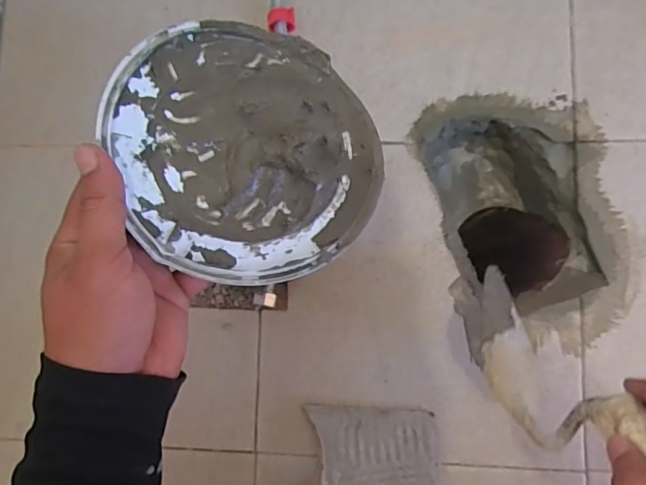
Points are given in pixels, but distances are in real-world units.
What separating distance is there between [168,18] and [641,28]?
1.536 feet

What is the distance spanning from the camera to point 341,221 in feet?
0.994

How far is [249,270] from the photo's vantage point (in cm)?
27.8

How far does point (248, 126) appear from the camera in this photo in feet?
0.982

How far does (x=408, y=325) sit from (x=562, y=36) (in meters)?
0.317

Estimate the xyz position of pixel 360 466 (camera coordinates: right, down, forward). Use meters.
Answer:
(0.032, 0.192, 0.425)

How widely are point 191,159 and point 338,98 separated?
10.7 centimetres

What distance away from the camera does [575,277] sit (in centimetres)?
46.1

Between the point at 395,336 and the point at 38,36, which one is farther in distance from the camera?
the point at 38,36

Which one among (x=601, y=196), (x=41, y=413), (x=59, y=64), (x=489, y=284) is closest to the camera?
(x=41, y=413)

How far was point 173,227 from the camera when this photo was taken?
27.9cm

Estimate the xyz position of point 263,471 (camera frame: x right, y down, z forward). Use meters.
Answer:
(-0.056, 0.216, 0.465)

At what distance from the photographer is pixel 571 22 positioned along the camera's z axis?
1.575ft

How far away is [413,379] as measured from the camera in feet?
1.498

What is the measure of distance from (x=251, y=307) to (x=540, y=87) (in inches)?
13.79

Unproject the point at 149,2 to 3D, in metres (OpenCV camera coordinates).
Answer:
(-0.180, -0.249, 0.513)

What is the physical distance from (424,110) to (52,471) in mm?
412

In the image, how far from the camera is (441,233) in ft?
1.538

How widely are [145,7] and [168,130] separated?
0.987 feet

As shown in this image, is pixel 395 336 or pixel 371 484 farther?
pixel 395 336

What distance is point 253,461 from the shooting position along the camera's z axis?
0.466m

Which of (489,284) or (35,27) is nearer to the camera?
(489,284)

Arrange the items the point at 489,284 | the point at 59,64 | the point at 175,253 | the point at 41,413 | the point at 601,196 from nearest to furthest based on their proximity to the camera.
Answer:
the point at 41,413
the point at 175,253
the point at 489,284
the point at 601,196
the point at 59,64
